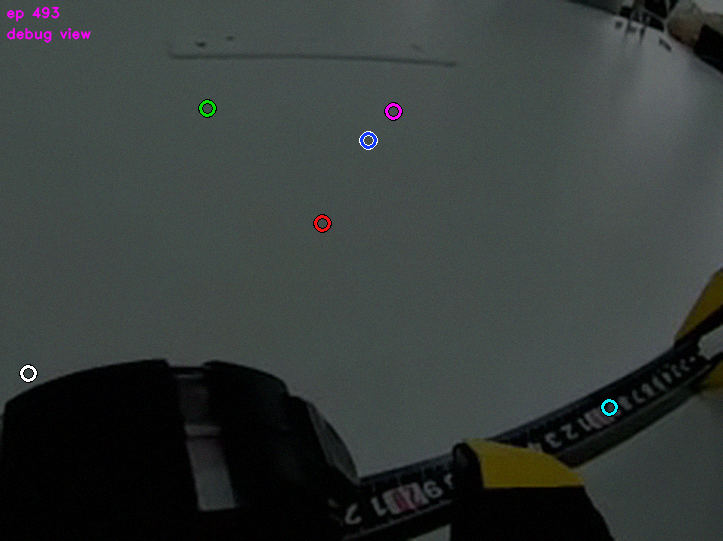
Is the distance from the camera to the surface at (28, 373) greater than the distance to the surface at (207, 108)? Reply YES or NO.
NO.
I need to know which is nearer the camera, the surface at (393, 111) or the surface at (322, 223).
The surface at (322, 223), I think.
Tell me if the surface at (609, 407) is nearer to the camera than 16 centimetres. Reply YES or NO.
NO.
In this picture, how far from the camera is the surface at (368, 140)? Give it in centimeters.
It's about 35.2 centimetres away.
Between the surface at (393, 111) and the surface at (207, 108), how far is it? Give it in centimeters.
approx 14.8 centimetres
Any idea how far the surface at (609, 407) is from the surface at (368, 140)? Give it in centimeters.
Close to 23.3 centimetres.
